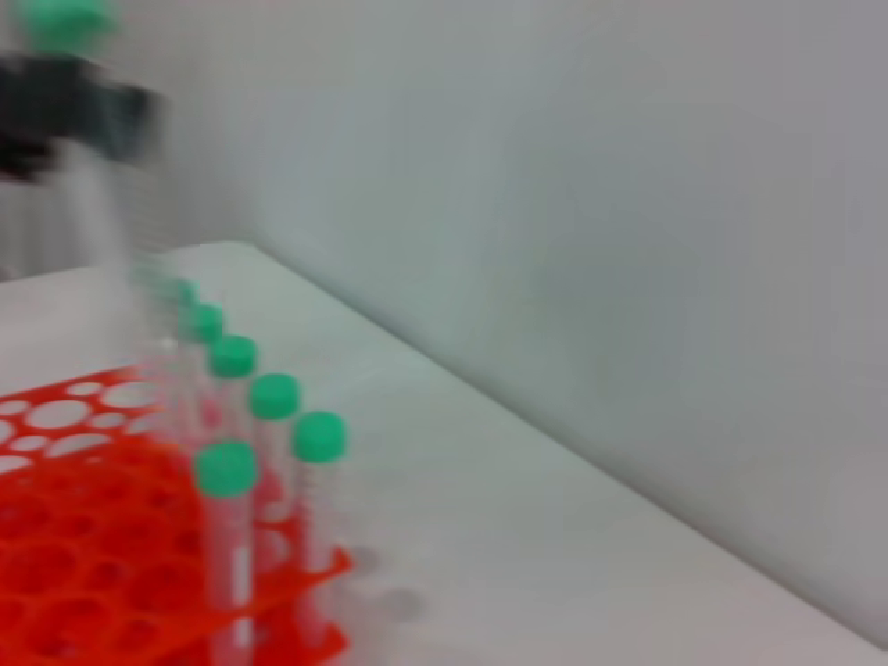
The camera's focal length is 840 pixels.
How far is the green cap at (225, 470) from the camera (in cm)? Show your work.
Real size ≈ 2.0 cm
Edges: (219, 443), (232, 495)
Apparent size = √((232 - 219)² + (495 - 443)²) = 54 px
Depth = focal length · real size / apparent size = 840 · 2.0 / 54 = 31.1 cm
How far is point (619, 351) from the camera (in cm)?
50.5
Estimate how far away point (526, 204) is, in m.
0.530
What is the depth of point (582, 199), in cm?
49.4
